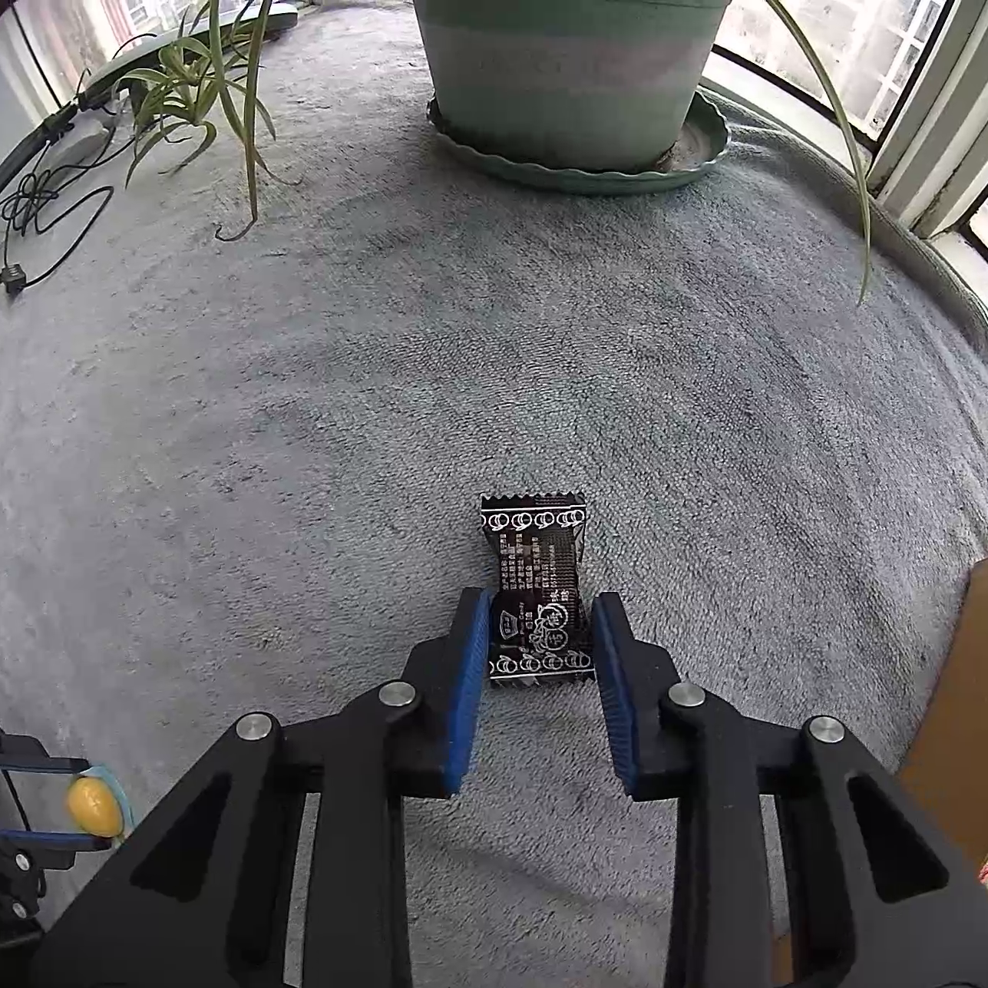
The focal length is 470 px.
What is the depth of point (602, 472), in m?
0.137
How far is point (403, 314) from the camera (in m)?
0.154
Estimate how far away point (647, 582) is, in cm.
12.8
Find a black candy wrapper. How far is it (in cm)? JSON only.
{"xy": [536, 583], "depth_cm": 12.1}
